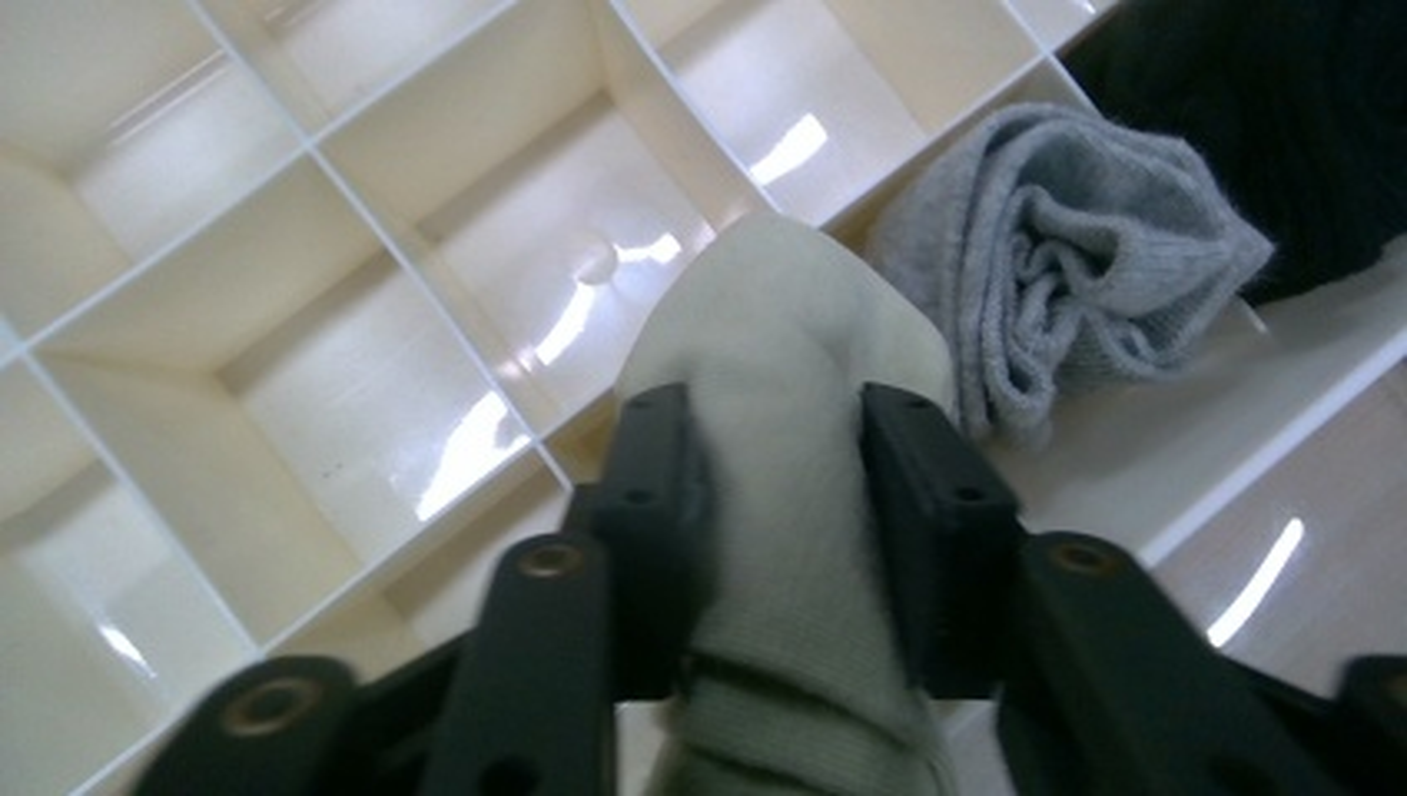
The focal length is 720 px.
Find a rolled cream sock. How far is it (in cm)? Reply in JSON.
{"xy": [781, 366], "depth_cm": 9.3}
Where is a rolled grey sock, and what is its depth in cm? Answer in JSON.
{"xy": [1080, 250], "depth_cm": 10.8}
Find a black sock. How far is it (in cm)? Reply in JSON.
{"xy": [1279, 101], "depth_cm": 10.9}
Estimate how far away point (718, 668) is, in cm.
7.6
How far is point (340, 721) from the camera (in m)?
0.05
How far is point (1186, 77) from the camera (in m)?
0.12
